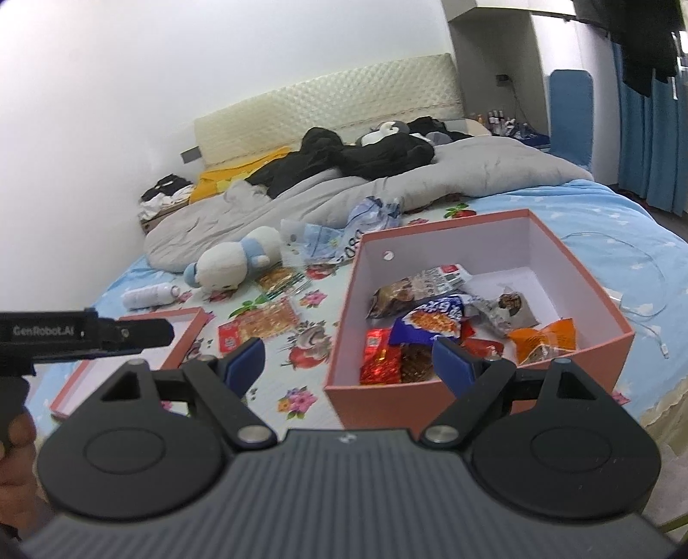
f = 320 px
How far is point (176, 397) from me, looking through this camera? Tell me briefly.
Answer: 0.3 feet or so.
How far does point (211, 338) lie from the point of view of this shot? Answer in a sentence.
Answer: Point (211, 338) sits about 1.9 feet away.
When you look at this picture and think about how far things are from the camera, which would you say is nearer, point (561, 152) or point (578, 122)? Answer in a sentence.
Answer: That would be point (578, 122).
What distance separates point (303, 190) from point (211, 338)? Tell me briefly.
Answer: Around 1.8 feet.
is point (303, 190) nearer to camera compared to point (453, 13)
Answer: yes
